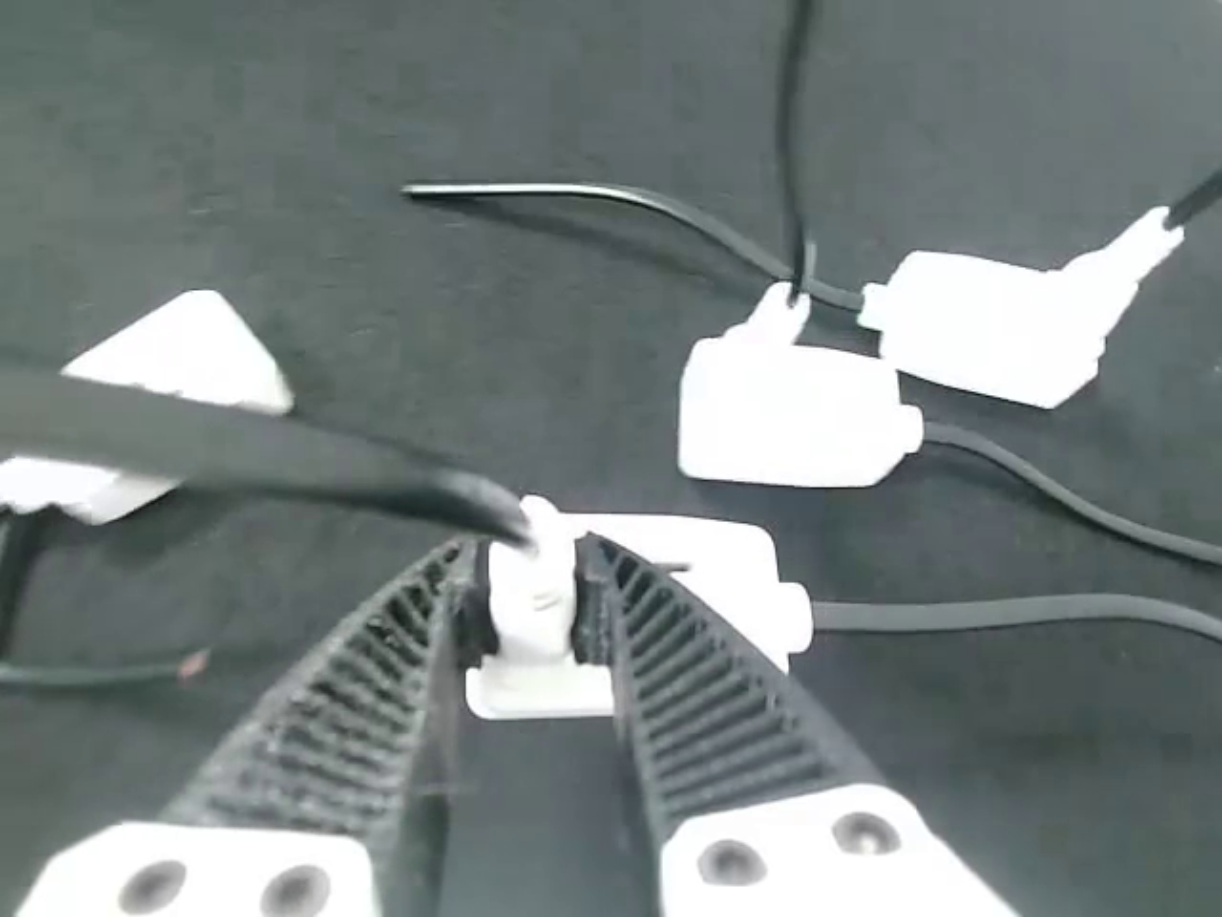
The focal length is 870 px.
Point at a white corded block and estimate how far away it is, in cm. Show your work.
Position in the image: (1012, 333)
Opposite edges: (1019, 268), (1045, 407)
Span in the image = sqrt((1045 - 1019)**2 + (407 - 268)**2) = 141 px
Real span ~ 3.6 cm
Depth = focal length * real span / span in the image = 870 * 3.6 / 141 = 22.2 cm
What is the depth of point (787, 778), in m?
0.086
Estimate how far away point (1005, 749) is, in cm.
19.0
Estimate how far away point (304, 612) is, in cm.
19.0
